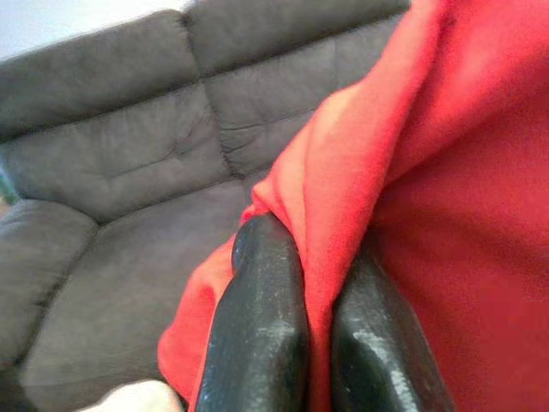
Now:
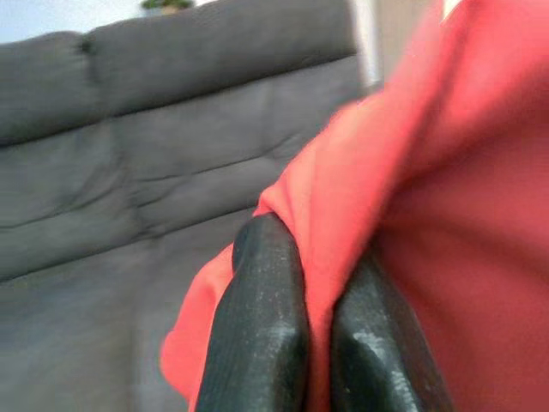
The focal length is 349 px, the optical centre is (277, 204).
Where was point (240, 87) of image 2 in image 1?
[310, 45]
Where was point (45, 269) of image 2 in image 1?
[159, 204]
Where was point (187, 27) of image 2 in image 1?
out of view
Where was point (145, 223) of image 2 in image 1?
[234, 165]
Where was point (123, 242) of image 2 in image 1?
[218, 181]
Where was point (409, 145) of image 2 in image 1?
moved
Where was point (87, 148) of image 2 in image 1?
[187, 104]
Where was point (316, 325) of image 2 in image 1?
moved
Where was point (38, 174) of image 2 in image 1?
[151, 127]
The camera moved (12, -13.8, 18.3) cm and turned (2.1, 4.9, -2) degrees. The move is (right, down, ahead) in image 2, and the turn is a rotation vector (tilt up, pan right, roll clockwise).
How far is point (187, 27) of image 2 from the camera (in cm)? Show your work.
Match in image 1: out of view, so can't triangulate
Depth by eye ≈ 81.6 cm
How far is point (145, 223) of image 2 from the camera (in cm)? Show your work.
Match in image 1: (234, 165)
Lens distortion: small
Without the rotation = (234, 165) rotated by (-2.1, -4.9, 2) degrees = (205, 175)
Shift in x = 205 − 145 = 60 px
Pixels from centre = 205 − 277 = -72 px
Depth = (focal length × move right − pixels from centre × move ahead) / shift = (349 × 12 − (-72) × 18.3) / 60 = (4188 − (-1317.6)) / 60 = 5505.6 / 60 = 91.8 cm
